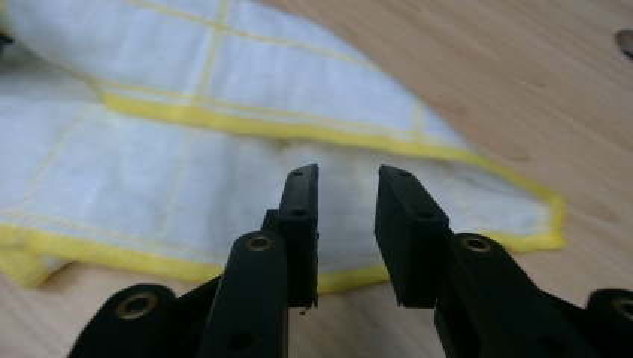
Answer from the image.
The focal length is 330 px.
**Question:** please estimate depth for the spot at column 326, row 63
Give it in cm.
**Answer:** Its depth is about 14 cm.

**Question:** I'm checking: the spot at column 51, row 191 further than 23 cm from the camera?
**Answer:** No

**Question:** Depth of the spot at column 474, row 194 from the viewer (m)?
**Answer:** Looks like 0.16 m.

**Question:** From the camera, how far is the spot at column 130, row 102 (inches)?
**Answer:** 5 in or so.

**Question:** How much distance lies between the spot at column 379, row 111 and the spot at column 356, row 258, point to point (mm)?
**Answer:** Just about 58 mm.

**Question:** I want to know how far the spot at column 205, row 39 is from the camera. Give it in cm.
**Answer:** It's 13 cm away.

